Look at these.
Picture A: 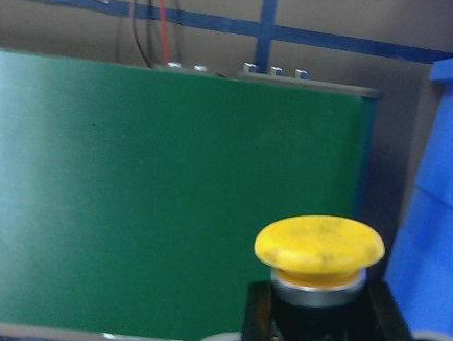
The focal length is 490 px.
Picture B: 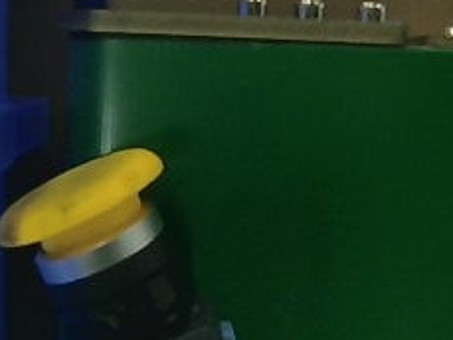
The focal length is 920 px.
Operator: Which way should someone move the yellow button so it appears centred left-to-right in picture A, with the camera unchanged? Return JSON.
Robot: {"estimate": "left"}
